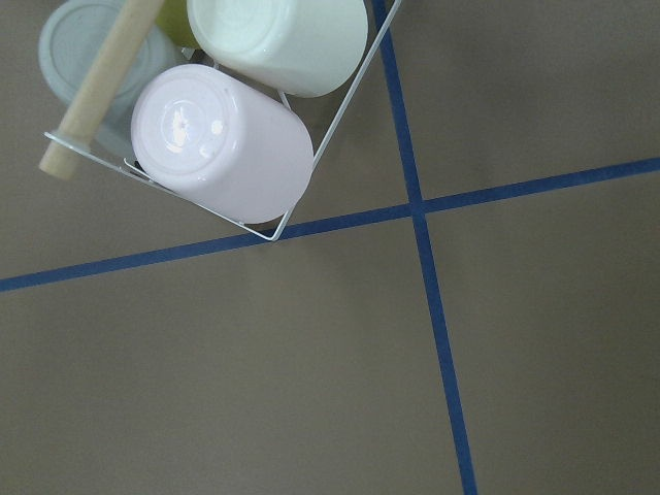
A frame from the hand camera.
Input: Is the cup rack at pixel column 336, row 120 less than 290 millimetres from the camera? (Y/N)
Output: N
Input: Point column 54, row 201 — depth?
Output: 391 millimetres
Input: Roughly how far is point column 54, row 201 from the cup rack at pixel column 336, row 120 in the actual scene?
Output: 239 millimetres
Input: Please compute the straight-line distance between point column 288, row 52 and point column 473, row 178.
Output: 187 millimetres
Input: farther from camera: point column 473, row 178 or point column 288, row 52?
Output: point column 473, row 178
